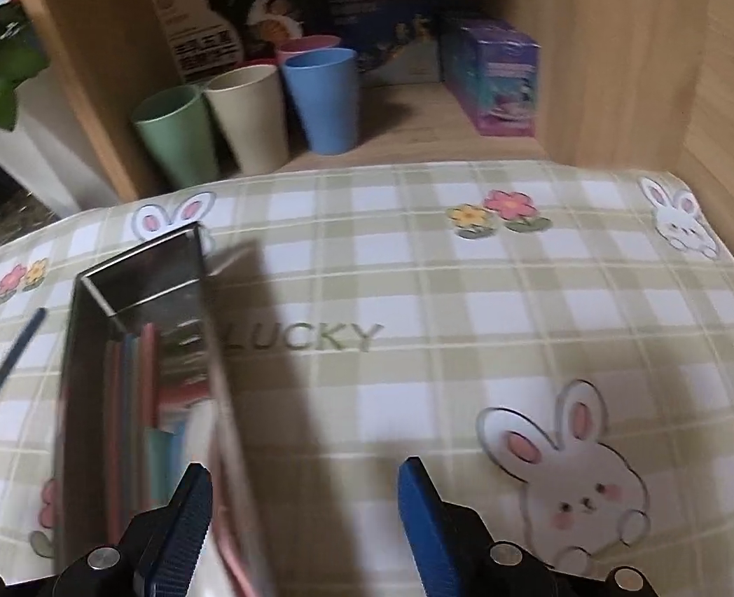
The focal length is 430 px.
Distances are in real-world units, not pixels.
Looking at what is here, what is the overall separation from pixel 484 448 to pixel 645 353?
0.410 ft

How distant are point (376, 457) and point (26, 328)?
307 mm

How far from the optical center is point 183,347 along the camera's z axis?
0.248m

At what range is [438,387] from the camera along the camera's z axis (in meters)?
0.218

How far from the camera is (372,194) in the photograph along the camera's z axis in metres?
0.342

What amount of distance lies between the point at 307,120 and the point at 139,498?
1.222 feet

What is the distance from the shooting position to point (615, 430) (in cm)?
19.3

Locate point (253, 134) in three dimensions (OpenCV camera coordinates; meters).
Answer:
(-0.105, -0.165, 0.397)

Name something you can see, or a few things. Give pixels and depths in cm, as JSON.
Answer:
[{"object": "checked bunny tablecloth", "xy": [448, 340], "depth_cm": 23.8}, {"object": "tray", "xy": [141, 283], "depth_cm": 27.4}]

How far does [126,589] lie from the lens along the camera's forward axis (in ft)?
0.189

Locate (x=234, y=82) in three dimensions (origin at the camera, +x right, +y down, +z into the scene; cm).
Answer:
(-12.6, -22.9, 39.4)

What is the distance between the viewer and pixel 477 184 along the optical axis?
0.344 meters

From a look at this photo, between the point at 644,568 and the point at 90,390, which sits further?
the point at 90,390

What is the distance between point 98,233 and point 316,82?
24.5 cm

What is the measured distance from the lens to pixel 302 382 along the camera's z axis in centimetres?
22.4

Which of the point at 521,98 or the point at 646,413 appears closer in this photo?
the point at 646,413

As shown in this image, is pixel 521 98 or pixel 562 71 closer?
pixel 562 71

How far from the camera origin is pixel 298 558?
0.160 m
